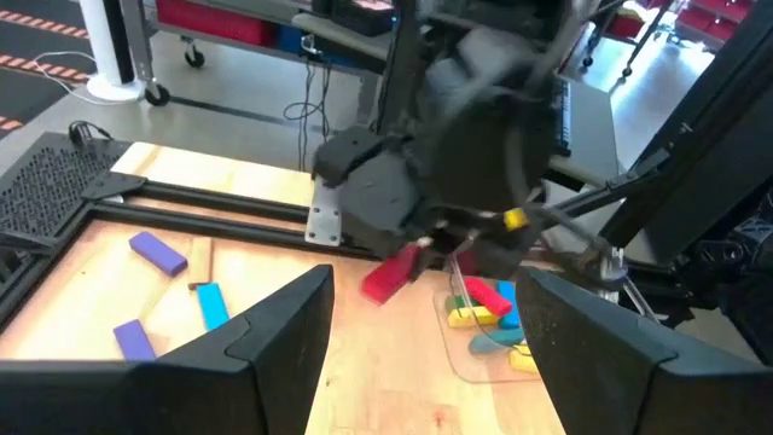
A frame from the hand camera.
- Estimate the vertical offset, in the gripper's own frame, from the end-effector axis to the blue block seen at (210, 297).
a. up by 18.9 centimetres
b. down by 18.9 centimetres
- b
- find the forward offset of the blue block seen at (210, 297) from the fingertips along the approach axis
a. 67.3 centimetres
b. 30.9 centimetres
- b
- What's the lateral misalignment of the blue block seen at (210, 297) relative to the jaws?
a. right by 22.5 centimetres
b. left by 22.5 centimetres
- b
